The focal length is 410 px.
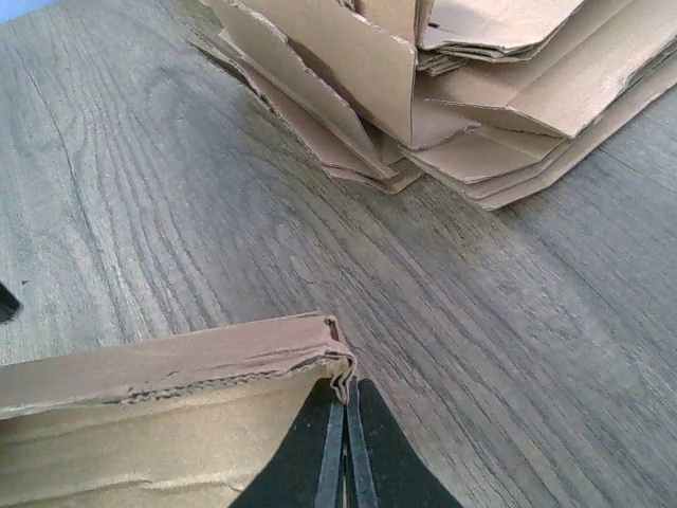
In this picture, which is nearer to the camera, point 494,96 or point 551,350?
point 551,350

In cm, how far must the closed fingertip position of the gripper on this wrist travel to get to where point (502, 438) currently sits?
11.9

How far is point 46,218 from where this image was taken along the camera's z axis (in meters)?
0.283

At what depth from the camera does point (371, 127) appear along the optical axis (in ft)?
0.827

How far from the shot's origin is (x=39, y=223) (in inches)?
11.07

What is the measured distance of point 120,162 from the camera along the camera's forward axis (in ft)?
0.994

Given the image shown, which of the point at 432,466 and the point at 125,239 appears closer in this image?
the point at 432,466

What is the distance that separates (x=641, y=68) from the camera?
9.41 inches

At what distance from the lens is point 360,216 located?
9.84 inches

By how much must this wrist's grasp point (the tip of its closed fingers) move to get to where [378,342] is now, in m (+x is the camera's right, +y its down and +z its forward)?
(0.019, 0.010, 0.114)

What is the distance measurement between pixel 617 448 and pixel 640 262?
0.313 ft

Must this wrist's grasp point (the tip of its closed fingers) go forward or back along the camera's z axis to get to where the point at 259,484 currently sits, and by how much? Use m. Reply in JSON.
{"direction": "back", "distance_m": 0.041}

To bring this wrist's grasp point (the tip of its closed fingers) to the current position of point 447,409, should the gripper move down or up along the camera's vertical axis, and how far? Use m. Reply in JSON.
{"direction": "down", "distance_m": 0.037}

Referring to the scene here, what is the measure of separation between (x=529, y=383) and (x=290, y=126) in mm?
173

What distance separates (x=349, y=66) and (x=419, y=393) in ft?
0.575

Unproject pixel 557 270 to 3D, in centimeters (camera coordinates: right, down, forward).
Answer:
(11.7, 0.9, 21.6)

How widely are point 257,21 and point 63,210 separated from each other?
185 mm

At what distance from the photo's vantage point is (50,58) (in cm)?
39.1

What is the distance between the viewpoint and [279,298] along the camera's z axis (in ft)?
0.749

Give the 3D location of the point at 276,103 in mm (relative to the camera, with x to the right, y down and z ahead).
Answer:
(-34, -85, 232)

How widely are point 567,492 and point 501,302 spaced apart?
0.281 ft

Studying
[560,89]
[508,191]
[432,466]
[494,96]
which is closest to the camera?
[432,466]

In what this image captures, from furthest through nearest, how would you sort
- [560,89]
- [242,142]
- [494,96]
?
[242,142] → [494,96] → [560,89]

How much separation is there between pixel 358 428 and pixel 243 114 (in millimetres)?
284

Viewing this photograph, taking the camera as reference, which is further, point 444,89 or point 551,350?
point 444,89

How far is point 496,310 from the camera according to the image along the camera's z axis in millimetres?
209

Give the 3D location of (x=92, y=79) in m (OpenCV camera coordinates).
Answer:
(-0.217, -0.155, 0.363)
